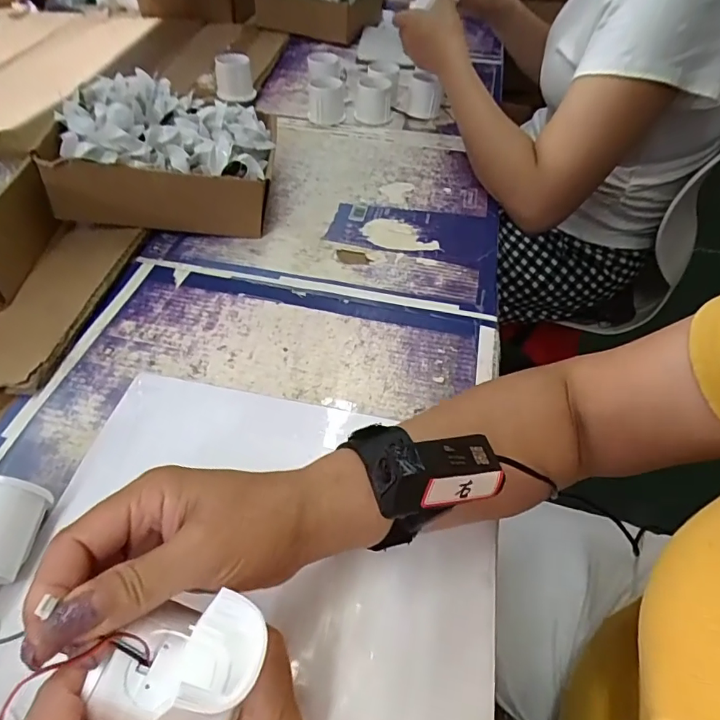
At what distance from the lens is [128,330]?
422 mm

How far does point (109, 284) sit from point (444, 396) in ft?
1.07

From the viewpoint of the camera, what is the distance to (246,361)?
1.327 feet

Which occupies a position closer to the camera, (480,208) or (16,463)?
(16,463)

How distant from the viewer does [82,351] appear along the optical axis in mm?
401

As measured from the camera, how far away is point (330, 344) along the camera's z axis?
0.42m

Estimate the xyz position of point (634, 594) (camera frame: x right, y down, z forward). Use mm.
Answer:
(229, 196, 397)

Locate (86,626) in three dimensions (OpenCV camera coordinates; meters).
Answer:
(-0.098, 0.096, 0.171)

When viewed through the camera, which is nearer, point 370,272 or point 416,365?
point 416,365

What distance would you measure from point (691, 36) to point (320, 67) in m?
0.49

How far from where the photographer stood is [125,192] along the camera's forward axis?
45.4 centimetres

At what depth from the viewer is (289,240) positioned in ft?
1.71

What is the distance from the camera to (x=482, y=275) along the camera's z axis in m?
0.49

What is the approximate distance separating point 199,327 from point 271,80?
1.913 feet

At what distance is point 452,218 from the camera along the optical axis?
1.876 ft

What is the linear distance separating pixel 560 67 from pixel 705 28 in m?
0.17

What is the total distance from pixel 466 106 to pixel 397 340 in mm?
320

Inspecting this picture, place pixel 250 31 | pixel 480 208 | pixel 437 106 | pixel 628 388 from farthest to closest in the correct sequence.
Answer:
1. pixel 250 31
2. pixel 437 106
3. pixel 480 208
4. pixel 628 388

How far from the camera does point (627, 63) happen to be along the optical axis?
0.49 m

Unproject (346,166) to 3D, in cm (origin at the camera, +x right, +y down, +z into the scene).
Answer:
(-1.8, -26.5, 65.0)

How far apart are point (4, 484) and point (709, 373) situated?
384 millimetres

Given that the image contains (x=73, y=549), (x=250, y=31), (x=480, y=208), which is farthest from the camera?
(x=250, y=31)

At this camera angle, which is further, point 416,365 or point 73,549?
point 416,365
